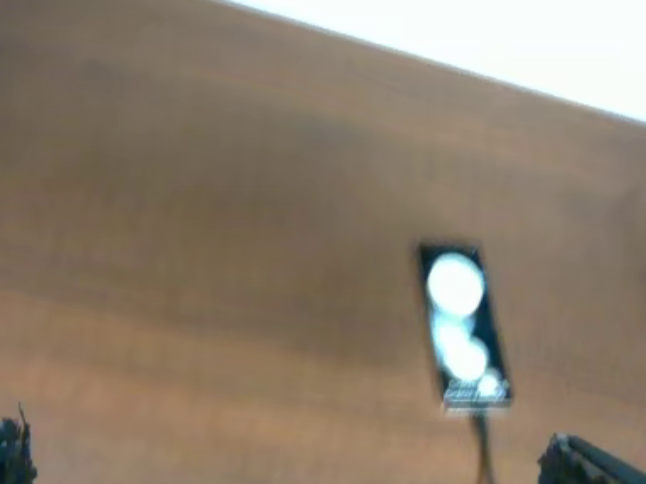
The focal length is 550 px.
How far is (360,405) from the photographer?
18.08 inches

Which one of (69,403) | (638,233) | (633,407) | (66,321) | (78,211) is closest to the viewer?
(69,403)

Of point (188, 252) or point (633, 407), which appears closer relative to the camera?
point (188, 252)

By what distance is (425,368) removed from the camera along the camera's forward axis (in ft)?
1.62

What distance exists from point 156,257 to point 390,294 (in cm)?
21.8

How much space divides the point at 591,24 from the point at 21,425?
70.6 centimetres

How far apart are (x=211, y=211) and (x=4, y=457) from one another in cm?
44.0

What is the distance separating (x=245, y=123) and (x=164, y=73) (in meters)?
0.10

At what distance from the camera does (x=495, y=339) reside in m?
0.52

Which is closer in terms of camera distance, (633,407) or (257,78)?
(633,407)

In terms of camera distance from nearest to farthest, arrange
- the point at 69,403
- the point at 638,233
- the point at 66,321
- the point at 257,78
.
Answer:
1. the point at 69,403
2. the point at 66,321
3. the point at 257,78
4. the point at 638,233

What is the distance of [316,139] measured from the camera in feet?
1.94

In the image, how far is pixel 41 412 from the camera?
38.8 cm

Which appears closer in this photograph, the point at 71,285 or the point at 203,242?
the point at 71,285

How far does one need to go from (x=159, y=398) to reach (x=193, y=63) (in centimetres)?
36.6

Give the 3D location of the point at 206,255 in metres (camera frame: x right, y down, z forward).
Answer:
(-0.105, 0.012, 0.489)

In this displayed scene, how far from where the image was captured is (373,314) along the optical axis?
50.7cm

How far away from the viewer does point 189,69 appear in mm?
594

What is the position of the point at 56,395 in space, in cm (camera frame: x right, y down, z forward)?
(-20.1, 11.6, 39.7)

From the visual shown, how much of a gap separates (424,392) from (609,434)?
18.7 centimetres

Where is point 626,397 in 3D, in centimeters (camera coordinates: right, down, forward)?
(29.5, 15.1, 53.8)

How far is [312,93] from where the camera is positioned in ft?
2.05

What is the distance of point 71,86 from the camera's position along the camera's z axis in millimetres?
540
